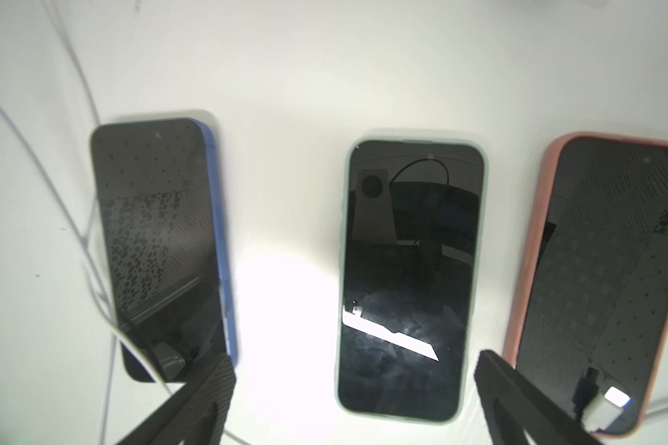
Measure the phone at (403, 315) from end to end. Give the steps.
Actual size ≈ 14.7 cm
Opposite edges: (394, 416), (419, 140)
Size in the image = √((419 - 394)² + (416 - 140)²) = 277 px
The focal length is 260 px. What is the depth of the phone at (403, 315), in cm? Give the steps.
Depth = focal length · actual size / size in the image = 260 · 14.7 / 277 = 13.8 cm
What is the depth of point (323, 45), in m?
0.15
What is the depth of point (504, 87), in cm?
14.2
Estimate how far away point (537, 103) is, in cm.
14.2
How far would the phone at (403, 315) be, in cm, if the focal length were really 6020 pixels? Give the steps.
Depth = focal length · actual size / size in the image = 6020 · 14.7 / 277 = 319.5 cm
